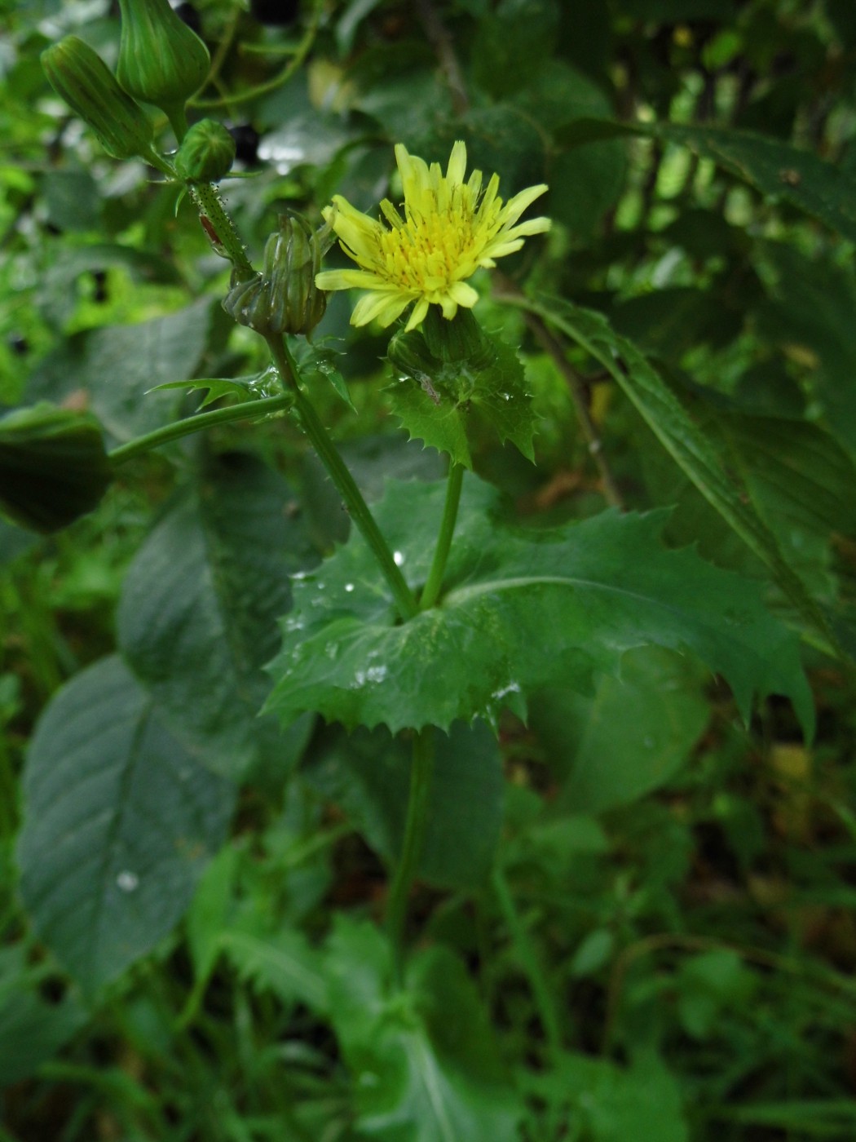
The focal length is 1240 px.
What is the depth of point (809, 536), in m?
0.177
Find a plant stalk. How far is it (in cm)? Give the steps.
Position in the image: (342, 479)
Endpoints: (270, 337), (413, 616)
Span in pixels = √((413 - 270)² + (616 - 337)²) = 314 px
True span ≈ 3.4 cm
Depth = focal length × true span / span in pixels = 1240 × 3.4 / 314 = 13.4 cm
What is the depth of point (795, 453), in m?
0.175
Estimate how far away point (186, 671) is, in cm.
19.3
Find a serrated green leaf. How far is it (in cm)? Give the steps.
Position in the image: (516, 619)
Endpoints: (283, 628), (785, 628)
Span in pixels = 785 - 283 = 502 px
True span ≈ 5.8 cm
Depth = focal length × true span / span in pixels = 1240 × 5.8 / 502 = 14.3 cm
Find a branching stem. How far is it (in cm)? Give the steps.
Position in the image: (201, 425)
Endpoints: (110, 454), (293, 397)
Span in pixels = √((293 - 110)² + (454 - 397)²) = 192 px
True span ≈ 1.9 cm
Depth = focal length × true span / span in pixels = 1240 × 1.9 / 192 = 12.3 cm
